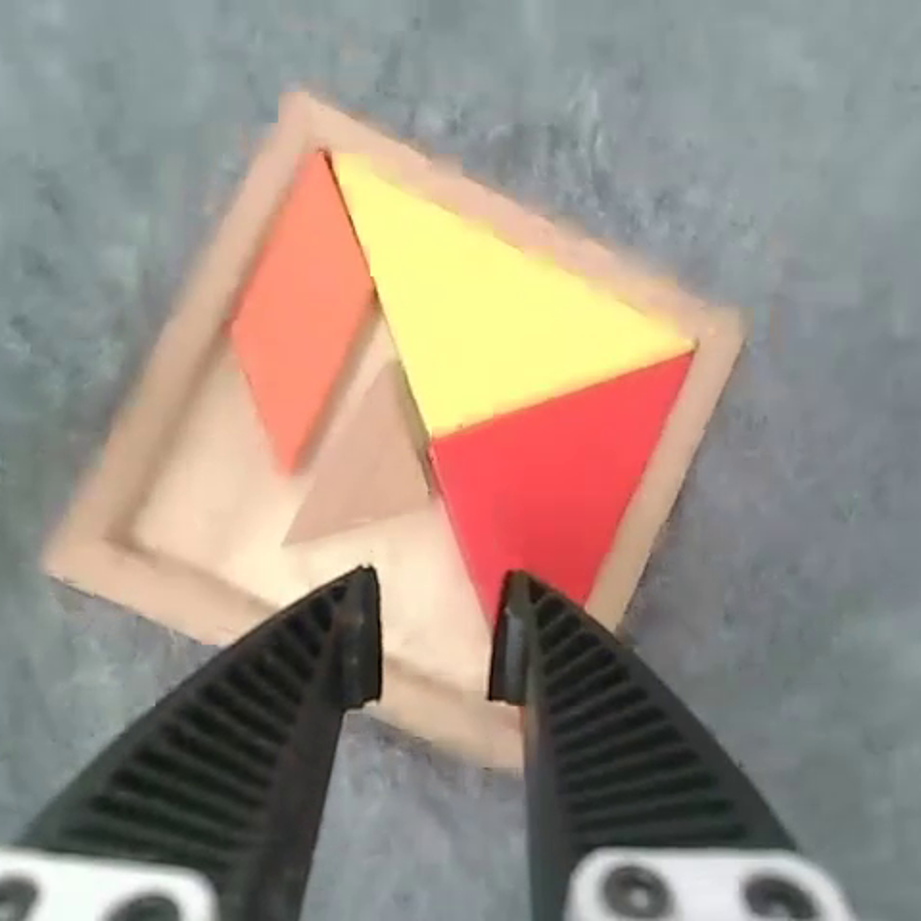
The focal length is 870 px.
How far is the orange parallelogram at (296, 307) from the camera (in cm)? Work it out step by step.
Actual size ≈ 2.7 cm
Edges: (247, 285), (360, 337)
Apparent size = √((360 - 247)² + (337 - 285)²) = 124 px
Depth = focal length × actual size / apparent size = 870 × 2.7 / 124 = 18.9 cm
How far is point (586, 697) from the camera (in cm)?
10.3
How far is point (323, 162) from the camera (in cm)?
19.8
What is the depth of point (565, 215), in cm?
21.3
